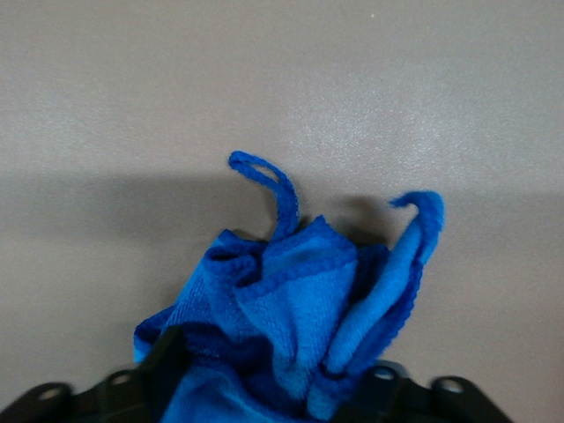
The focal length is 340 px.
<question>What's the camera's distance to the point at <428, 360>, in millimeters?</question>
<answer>about 156 mm</answer>
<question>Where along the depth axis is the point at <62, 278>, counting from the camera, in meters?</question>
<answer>about 0.154 m</answer>
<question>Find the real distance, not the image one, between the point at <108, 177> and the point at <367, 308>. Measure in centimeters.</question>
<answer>about 12.0 cm</answer>
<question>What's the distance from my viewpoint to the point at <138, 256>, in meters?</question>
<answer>about 0.152 m</answer>
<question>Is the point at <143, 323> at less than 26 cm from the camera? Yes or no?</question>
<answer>yes</answer>
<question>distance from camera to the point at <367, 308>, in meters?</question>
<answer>about 0.118 m</answer>
